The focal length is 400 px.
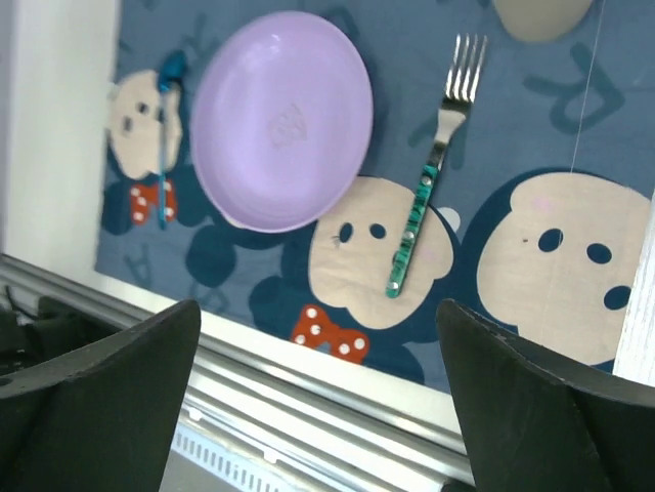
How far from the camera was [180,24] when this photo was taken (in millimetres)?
455

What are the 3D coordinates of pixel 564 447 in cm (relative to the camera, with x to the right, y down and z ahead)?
(4.3, 3.6, 7.2)

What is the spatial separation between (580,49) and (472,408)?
0.935 feet

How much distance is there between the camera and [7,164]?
0.64 meters

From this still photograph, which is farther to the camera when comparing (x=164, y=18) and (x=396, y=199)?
(x=164, y=18)

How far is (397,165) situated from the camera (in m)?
0.34

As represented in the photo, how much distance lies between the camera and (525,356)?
9.2 cm

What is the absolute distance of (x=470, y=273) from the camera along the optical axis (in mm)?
321

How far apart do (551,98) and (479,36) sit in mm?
75

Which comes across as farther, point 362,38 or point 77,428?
point 362,38

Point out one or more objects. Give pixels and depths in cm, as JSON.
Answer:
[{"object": "fork", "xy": [423, 195], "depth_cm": 32.8}, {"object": "rail", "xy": [307, 399], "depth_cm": 40.0}]

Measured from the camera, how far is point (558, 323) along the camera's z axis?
29.4cm

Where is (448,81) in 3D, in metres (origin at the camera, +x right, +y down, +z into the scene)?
(0.098, -0.135, 0.322)

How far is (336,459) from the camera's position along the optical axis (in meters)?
0.39

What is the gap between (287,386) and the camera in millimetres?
411

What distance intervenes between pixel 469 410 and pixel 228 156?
36.6 centimetres

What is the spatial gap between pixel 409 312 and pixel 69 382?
0.30 meters

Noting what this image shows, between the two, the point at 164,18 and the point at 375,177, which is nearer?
the point at 375,177
